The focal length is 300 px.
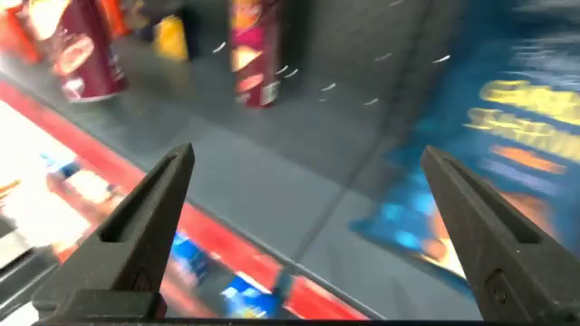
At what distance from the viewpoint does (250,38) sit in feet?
1.39

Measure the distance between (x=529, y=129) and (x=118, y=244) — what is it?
10.95 inches

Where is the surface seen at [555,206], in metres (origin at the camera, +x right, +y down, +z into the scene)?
(0.202, 0.033, 0.221)

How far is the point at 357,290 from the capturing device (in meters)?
0.29

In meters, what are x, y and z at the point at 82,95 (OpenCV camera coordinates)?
(-0.231, -0.076, 0.329)

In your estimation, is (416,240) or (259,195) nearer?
(416,240)

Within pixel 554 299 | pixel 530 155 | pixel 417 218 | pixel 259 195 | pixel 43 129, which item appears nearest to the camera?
pixel 554 299

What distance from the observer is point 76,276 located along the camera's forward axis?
6.5 cm

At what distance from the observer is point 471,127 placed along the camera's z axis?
25.4 cm

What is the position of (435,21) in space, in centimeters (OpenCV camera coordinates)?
(18.0, -17.4, 35.8)

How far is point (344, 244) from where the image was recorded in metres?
0.33

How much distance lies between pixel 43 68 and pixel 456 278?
29.56 inches

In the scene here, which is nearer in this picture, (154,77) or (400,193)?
(400,193)

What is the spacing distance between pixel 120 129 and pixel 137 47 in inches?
11.15

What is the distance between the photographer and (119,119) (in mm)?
454

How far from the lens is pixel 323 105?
1.704 feet

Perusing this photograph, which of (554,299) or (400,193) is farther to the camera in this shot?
(400,193)

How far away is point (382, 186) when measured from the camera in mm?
394

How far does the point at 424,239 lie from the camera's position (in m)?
0.28

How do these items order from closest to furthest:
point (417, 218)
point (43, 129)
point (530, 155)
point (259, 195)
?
point (530, 155), point (417, 218), point (259, 195), point (43, 129)

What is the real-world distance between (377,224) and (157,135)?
330mm

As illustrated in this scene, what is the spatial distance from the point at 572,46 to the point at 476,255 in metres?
0.23

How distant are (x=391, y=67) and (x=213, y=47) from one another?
0.36m
